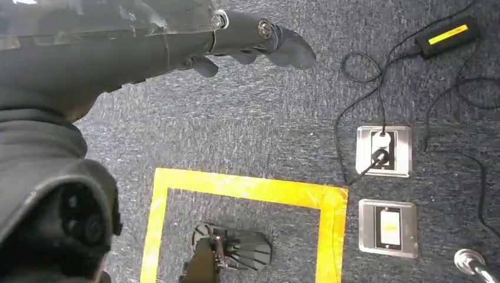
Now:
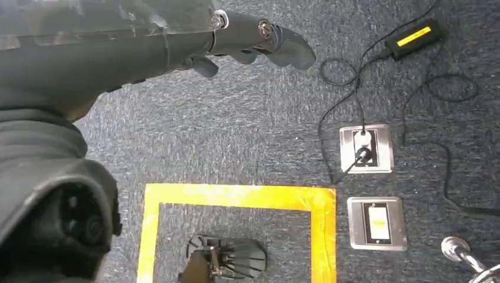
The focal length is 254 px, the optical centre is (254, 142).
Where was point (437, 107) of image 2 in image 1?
[465, 112]
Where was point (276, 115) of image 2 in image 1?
[292, 109]
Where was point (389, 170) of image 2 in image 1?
[406, 175]
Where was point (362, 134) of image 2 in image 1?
[382, 135]
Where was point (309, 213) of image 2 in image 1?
[319, 211]
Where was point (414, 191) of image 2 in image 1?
[431, 199]
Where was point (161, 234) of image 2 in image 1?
[168, 219]
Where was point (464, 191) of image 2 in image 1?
[486, 203]
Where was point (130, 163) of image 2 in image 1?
[141, 146]
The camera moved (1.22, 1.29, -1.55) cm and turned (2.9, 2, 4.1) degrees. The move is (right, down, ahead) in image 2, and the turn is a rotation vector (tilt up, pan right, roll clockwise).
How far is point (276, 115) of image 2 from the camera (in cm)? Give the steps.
In image 1: (292, 109)
Lens distortion: small
With the camera's turn undone = (292, 109) rotated by (-2.9, -2, -4.1) degrees = (281, 120)
Disparity in x = 281 - 276 = 5 px, too small to triangulate
Depth ≈ 70.1 cm
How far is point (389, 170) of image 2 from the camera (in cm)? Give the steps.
In image 1: (406, 175)
Lens distortion: small
With the camera's turn undone = (406, 175) rotated by (-2.9, -2, -4.1) degrees = (398, 177)
Disparity in x = 398 - 389 = 9 px, too small to triangulate
Depth ≈ 58.3 cm
